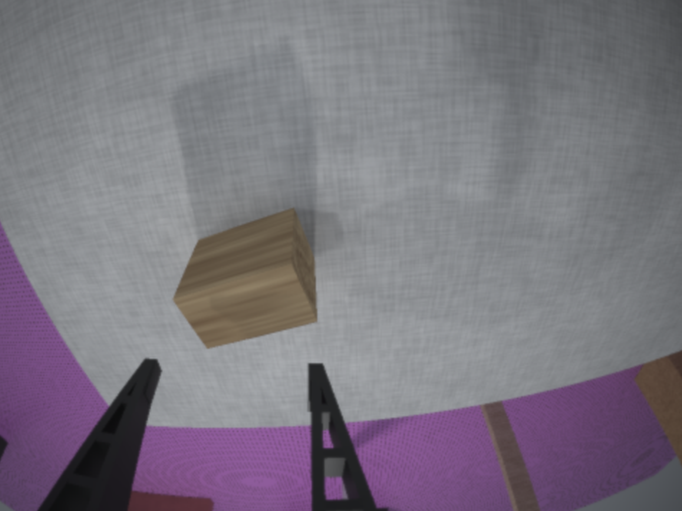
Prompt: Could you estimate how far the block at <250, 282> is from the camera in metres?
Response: about 0.153 m

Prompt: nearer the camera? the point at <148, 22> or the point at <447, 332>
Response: the point at <148, 22>

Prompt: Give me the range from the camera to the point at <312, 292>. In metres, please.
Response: about 0.175 m

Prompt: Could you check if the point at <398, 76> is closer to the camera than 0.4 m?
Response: yes

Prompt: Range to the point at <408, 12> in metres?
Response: about 0.144 m

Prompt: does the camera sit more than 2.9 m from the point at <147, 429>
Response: no

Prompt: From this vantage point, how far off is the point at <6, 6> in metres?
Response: about 0.109 m

